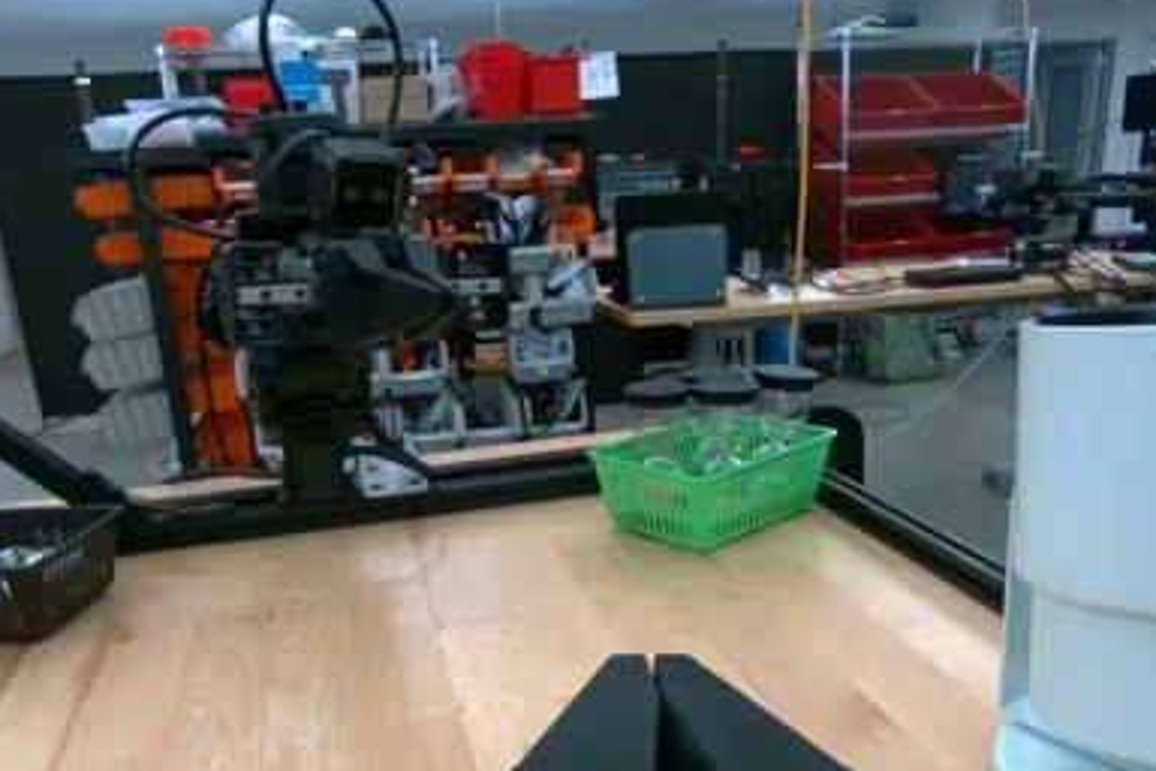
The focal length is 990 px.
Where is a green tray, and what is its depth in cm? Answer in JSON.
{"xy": [678, 507], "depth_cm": 65.0}
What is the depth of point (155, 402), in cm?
260.1
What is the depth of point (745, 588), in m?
0.598
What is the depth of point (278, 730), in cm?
47.1
